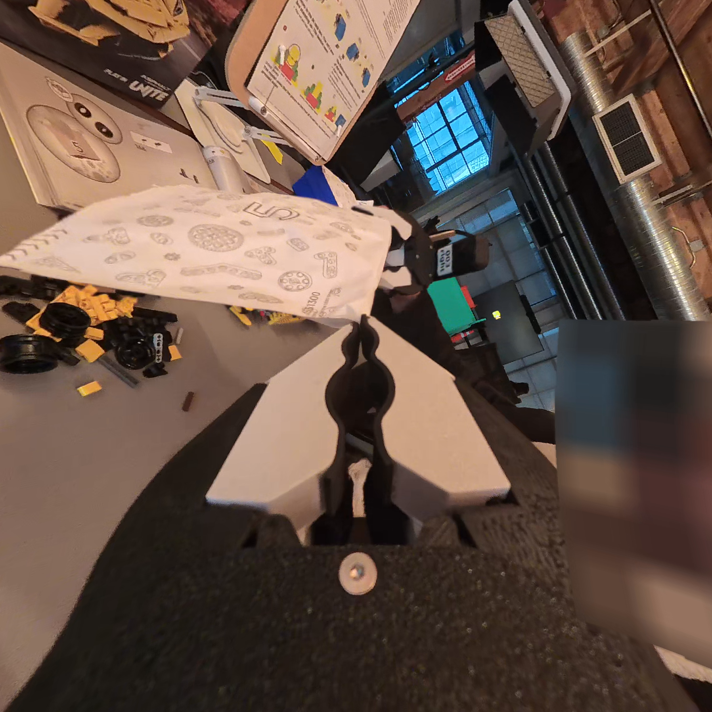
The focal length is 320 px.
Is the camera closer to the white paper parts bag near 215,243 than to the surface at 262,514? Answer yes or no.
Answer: No
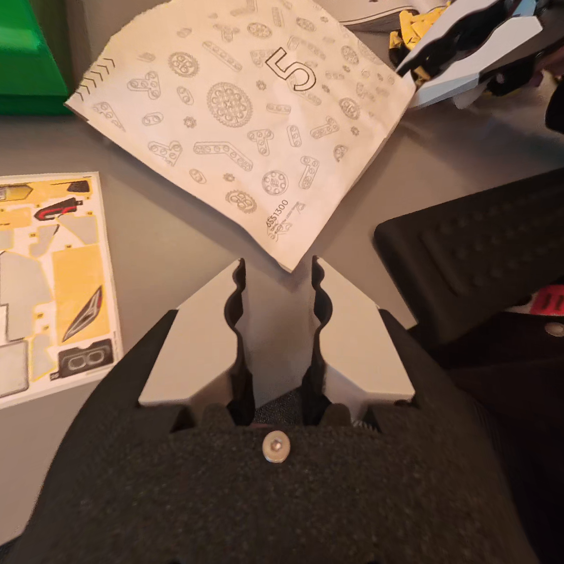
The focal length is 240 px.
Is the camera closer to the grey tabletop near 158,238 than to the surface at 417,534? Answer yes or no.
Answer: No
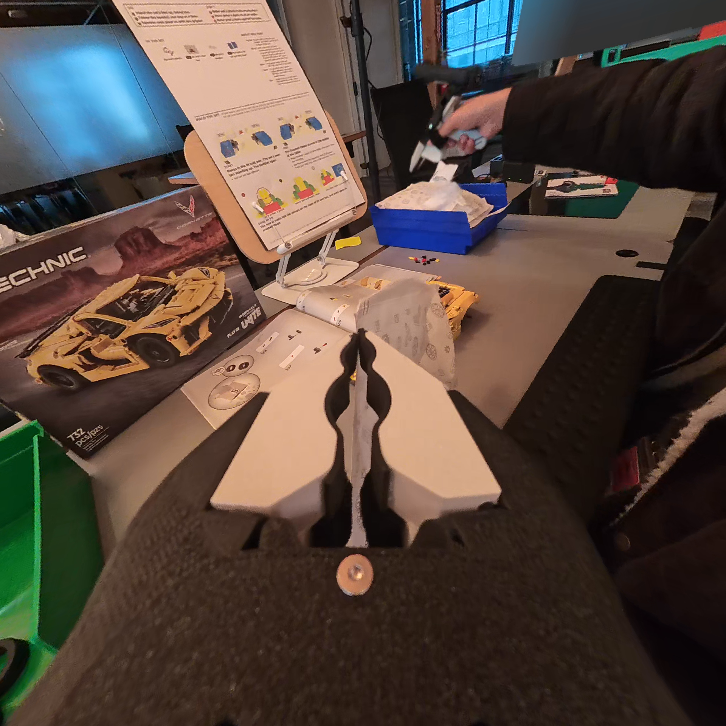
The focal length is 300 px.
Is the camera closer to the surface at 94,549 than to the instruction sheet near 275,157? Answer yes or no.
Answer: Yes
